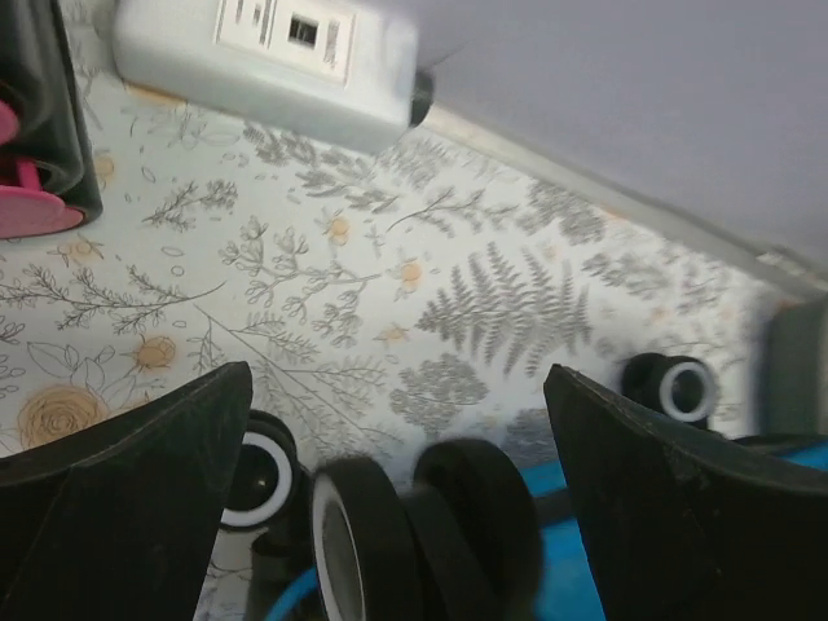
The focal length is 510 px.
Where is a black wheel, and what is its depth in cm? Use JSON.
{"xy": [268, 471], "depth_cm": 27.4}
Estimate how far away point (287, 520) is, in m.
0.283
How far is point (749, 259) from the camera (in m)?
0.512
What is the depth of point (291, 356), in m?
0.312
